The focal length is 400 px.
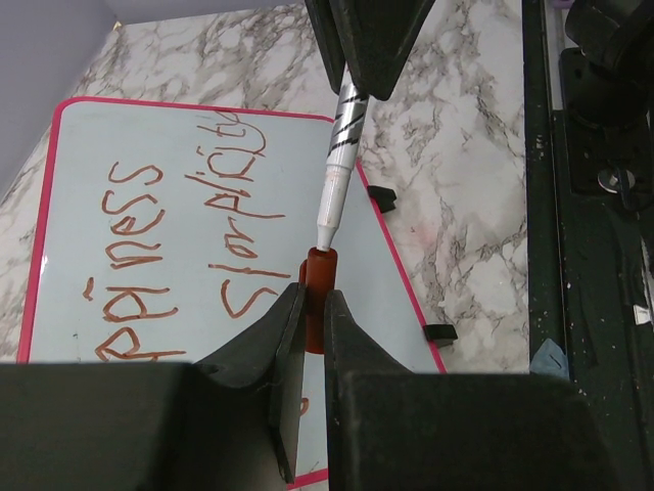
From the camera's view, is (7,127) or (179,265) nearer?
(179,265)

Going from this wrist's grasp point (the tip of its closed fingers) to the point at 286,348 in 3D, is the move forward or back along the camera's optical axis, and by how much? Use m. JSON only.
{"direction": "back", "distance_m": 0.056}

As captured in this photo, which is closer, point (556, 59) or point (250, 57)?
point (556, 59)

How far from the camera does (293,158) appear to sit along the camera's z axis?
40.0 centimetres

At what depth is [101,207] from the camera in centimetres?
30.4

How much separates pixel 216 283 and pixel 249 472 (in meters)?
0.236

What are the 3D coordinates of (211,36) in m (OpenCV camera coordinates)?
(-0.198, -0.357, 0.663)

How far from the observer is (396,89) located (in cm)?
50.3

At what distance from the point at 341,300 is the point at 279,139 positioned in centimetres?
31.3

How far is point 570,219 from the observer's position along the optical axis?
373mm

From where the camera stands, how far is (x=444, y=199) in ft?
1.356

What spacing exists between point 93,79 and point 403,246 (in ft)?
2.079

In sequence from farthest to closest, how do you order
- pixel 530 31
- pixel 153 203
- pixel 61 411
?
pixel 530 31 → pixel 153 203 → pixel 61 411

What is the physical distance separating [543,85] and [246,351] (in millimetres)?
499

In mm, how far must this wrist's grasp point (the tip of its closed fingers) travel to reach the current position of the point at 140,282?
180

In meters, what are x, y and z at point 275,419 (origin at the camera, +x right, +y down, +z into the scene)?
(-0.011, 0.036, 0.084)

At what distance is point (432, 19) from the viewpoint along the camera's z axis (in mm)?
551

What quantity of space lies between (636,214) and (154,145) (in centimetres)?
43.7

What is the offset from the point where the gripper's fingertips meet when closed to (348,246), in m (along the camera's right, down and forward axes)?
(0.023, -0.023, 0.206)

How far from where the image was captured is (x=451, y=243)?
38.9 cm

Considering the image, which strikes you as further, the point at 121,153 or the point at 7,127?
the point at 7,127

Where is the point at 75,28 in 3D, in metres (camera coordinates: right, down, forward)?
(-0.449, -0.391, 0.698)

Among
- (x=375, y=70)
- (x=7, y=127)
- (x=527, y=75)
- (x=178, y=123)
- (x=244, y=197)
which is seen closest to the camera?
(x=375, y=70)

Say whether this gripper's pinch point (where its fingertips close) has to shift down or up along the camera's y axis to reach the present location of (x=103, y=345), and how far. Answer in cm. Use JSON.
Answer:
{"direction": "down", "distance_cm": 4.0}

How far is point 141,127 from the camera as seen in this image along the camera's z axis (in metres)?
0.363

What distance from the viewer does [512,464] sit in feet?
0.096

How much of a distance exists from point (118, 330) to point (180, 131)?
203mm
